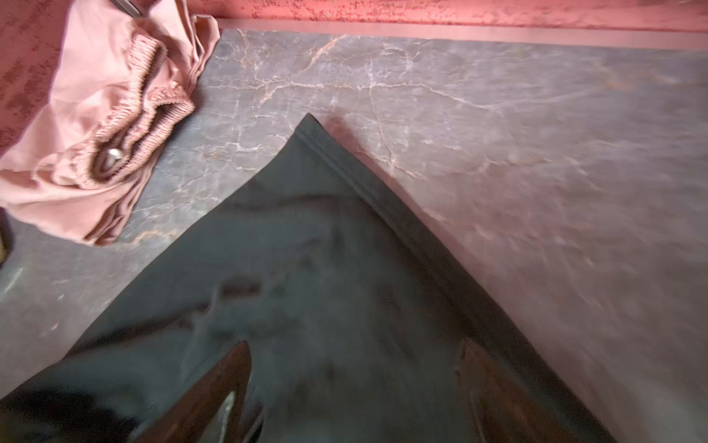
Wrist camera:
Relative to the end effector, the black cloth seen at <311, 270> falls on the left.
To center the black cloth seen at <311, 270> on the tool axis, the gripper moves 0.03 metres left and 0.03 metres down.
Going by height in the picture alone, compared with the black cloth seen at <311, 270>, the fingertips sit lower.
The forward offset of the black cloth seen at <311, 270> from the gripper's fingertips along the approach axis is 0.09 metres.
